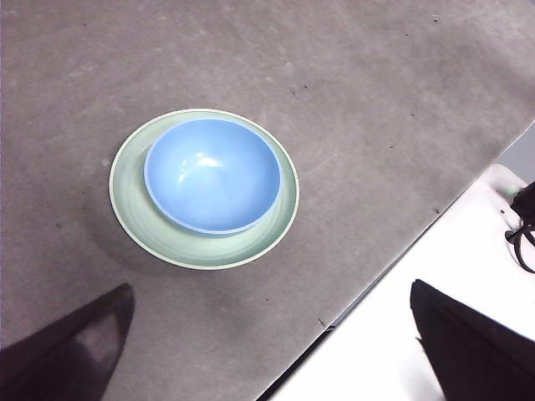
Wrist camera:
For alignment with the green plate at pixel (180, 246), would you move the gripper left or right?
=> Left.
How far forward along the gripper's axis does the green plate at pixel (180, 246) sit relative to the gripper's fingertips, in centimeters? A rough figure will do. Write numbers in words.
=> Twenty-three centimetres.
Lateral shift needed to align the end effector with the bowl at pixel (212, 171), in centimeters? A rough figure will do. Write numbers in words.
=> Left seven centimetres.
What is the depth gap between the gripper fingertips and the bowl at pixel (212, 171), along the approach direction only, in centimeters? A rough figure will do. Write numbers in words.
=> Thirty-two centimetres.
